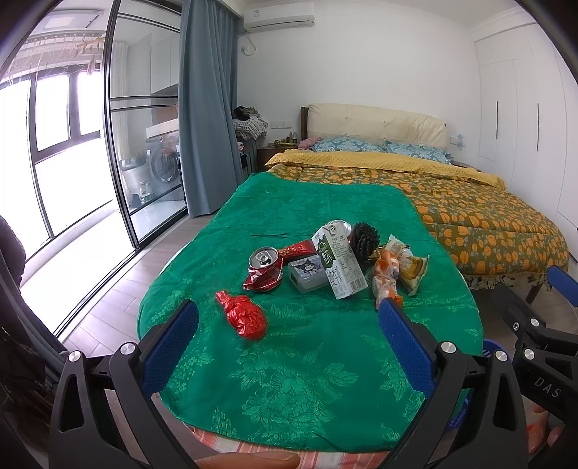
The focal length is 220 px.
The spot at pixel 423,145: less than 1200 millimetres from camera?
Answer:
no
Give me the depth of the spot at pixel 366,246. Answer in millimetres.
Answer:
Roughly 337 millimetres.
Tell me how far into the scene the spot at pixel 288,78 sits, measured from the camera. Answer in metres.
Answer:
It's roughly 2.111 metres from the lens.
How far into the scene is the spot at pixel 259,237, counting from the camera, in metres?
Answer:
About 0.562 metres from the camera.
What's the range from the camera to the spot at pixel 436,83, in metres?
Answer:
Estimated at 1.664 metres.
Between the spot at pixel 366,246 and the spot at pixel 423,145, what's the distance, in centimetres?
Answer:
Straight line: 238.1 centimetres.
